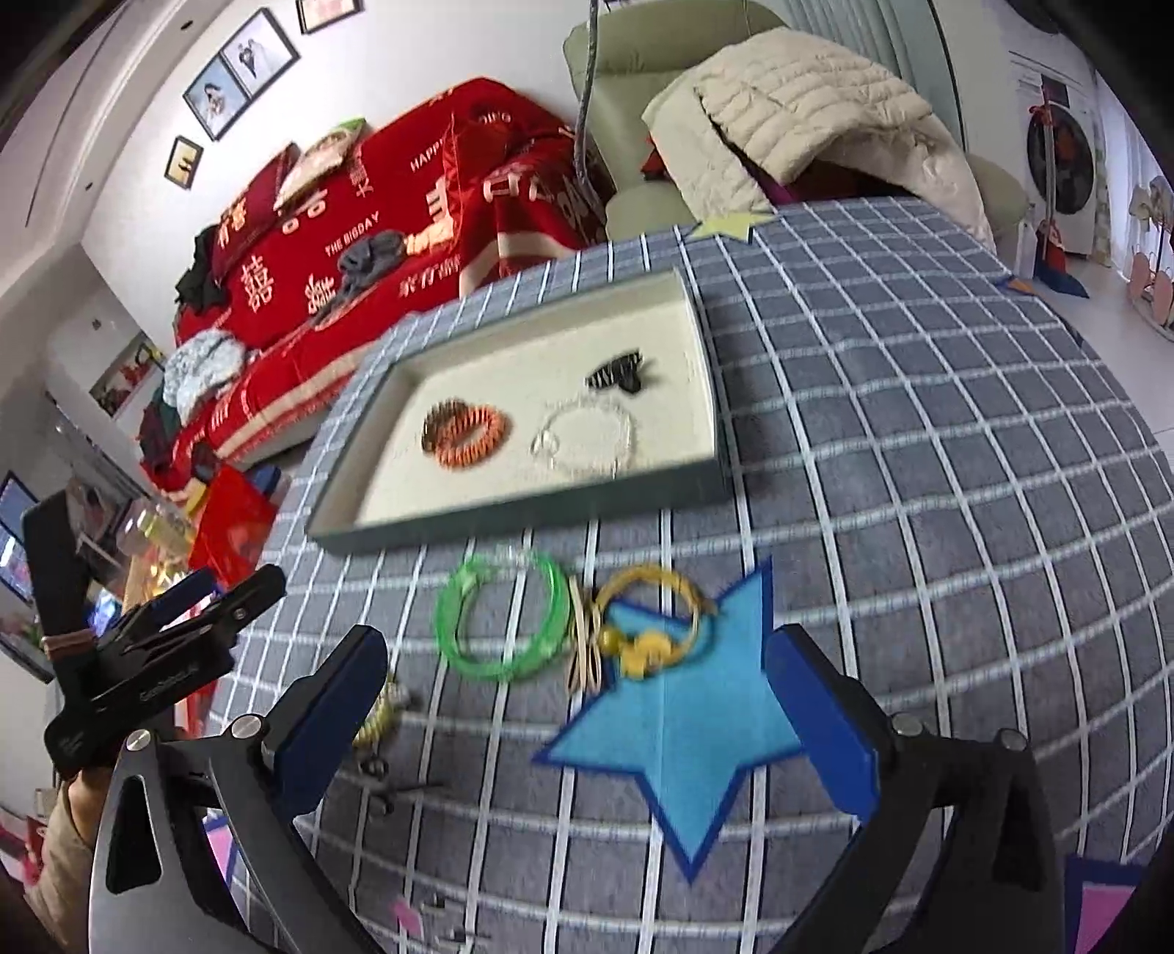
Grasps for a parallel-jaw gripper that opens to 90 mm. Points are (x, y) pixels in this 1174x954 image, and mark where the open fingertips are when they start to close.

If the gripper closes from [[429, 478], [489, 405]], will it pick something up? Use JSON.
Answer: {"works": true}

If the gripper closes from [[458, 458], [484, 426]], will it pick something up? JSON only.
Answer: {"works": false, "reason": "too_narrow"}

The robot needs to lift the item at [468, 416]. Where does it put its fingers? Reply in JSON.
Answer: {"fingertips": [[424, 466], [508, 409]]}

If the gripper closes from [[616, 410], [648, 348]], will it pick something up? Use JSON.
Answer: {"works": true}

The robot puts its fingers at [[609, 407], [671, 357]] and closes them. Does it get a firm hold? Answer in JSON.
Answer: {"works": false, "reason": "slips"}

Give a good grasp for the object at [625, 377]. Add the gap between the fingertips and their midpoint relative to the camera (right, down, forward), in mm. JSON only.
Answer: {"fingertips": [[562, 397], [674, 366]], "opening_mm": 80, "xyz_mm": [29, -81, 296]}

